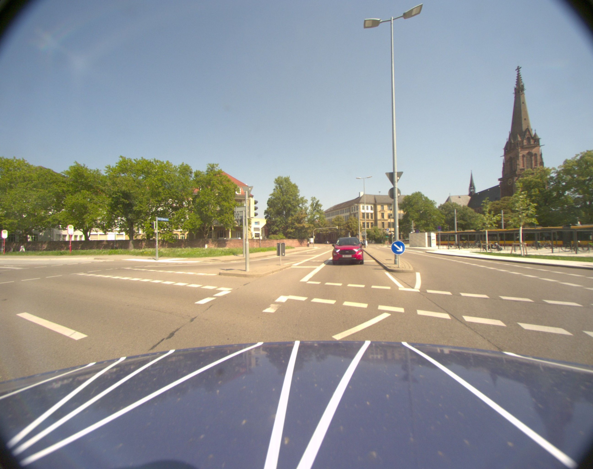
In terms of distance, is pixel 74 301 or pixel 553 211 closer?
pixel 74 301

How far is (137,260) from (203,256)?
5.03 m

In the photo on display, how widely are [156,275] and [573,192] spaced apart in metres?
86.2

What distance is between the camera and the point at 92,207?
38.7 m

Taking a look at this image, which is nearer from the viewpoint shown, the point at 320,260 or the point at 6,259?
the point at 320,260

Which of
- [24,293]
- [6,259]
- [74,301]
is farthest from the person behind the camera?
[6,259]

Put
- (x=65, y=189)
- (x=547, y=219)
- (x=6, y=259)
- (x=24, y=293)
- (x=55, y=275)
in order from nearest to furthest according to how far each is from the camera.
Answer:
1. (x=24, y=293)
2. (x=55, y=275)
3. (x=6, y=259)
4. (x=65, y=189)
5. (x=547, y=219)

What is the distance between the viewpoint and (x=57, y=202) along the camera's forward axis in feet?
127

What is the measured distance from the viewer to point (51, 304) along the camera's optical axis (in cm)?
570

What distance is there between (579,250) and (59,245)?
7874cm

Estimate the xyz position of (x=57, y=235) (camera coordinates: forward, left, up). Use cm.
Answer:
(5411, 6225, 27)

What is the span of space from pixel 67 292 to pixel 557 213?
3136 inches

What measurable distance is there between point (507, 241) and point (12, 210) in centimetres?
8729

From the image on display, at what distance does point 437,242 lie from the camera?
4903 centimetres

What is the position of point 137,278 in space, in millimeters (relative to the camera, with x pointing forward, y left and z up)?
(9261, 7113, -1852)

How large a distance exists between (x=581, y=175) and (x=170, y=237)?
88.7 meters

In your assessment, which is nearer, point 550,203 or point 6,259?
point 6,259

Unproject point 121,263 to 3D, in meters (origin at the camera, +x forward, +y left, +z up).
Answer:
(15.36, 12.97, -1.97)

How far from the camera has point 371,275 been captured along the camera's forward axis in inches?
337

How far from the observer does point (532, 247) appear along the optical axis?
27.6m

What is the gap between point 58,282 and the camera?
8.68m

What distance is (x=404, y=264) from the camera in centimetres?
1069

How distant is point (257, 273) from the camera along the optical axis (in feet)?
30.3
